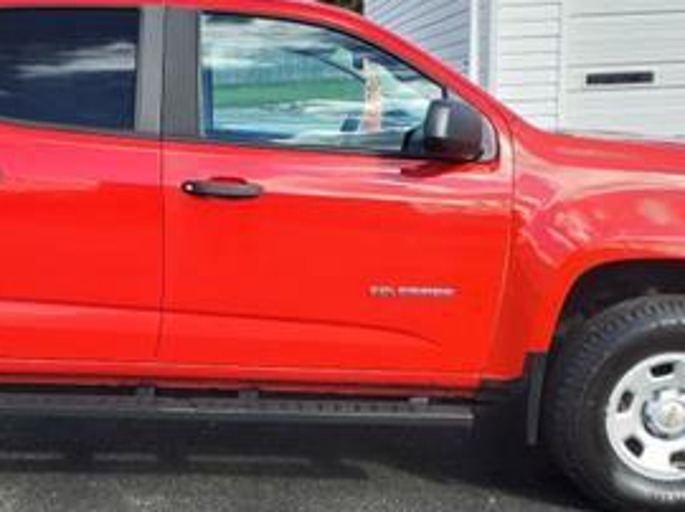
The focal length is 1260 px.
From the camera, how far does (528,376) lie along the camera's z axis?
4.66 meters

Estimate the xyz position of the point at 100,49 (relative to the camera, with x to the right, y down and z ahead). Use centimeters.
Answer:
(-87, -74, 453)

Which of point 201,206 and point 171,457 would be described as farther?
point 171,457

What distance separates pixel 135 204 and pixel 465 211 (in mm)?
1146

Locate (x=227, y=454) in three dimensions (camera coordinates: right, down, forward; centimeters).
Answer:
(-48, 83, 524)

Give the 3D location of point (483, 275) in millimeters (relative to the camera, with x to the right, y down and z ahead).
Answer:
(486, 71, 4566)

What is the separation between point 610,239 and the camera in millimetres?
4551

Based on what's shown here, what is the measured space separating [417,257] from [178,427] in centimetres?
166

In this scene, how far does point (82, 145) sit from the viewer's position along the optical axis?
14.5 ft

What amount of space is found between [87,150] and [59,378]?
2.81 ft

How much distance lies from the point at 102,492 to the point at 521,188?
1.92 metres

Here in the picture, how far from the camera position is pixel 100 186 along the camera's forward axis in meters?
4.37

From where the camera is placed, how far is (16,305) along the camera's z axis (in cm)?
444

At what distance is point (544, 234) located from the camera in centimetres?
455

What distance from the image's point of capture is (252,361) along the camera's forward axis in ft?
15.0

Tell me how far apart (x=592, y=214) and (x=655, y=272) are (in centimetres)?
42

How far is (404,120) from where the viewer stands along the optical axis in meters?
4.63

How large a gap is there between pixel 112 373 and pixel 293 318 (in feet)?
2.29

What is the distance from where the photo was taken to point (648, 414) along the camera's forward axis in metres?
4.68
